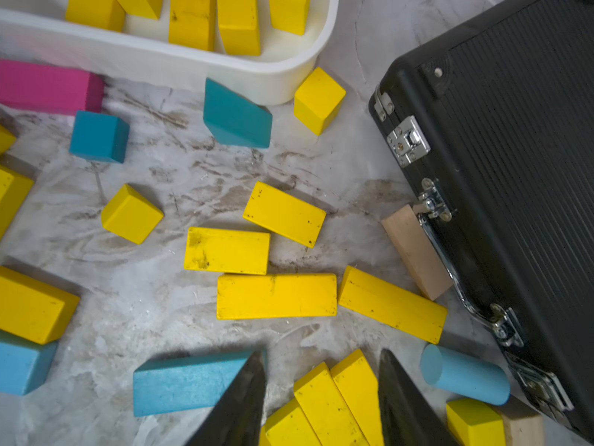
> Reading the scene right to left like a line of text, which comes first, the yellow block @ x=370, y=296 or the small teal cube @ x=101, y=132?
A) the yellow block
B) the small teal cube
A
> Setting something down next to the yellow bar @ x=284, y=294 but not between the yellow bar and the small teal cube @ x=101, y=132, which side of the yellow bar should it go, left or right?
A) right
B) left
A
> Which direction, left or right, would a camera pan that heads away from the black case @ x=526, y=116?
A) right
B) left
B
